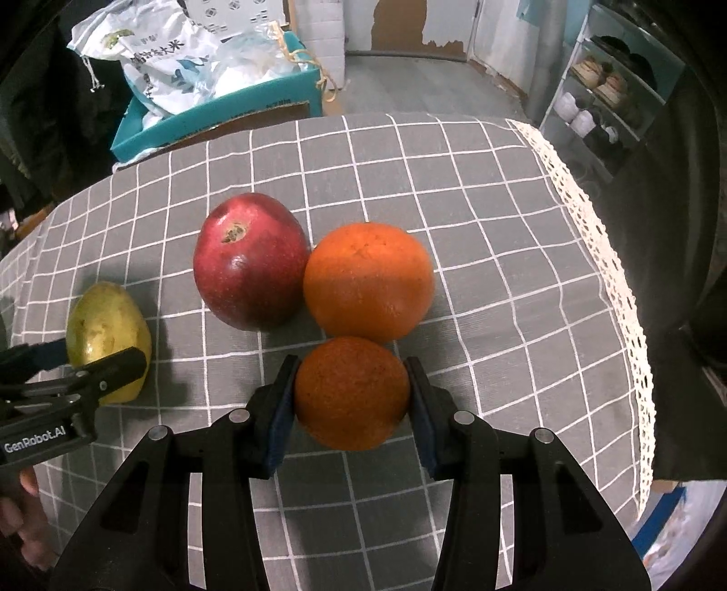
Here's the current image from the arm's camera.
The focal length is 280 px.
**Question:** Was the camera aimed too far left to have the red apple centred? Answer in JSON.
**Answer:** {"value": "no"}

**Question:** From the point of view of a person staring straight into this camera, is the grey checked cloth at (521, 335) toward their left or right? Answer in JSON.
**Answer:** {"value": "left"}

